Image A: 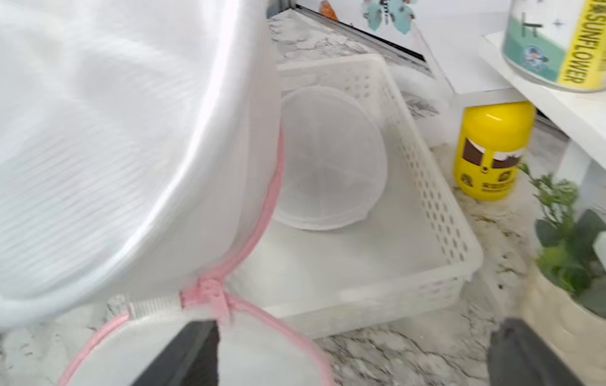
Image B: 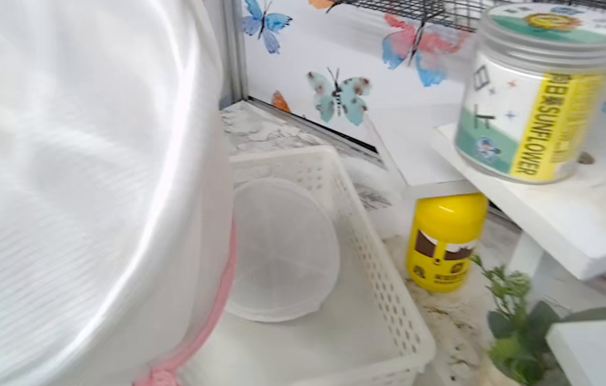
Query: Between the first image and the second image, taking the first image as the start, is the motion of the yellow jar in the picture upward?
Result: no
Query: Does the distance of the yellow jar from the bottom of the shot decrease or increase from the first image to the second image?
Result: decrease
